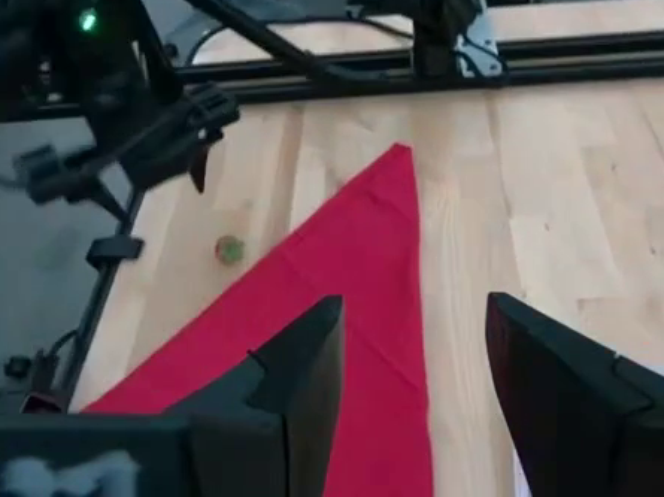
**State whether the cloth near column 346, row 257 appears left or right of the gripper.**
left

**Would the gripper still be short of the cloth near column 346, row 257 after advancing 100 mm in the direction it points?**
Yes.

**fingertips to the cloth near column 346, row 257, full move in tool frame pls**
33 mm to the left / 142 mm down / 356 mm forward.

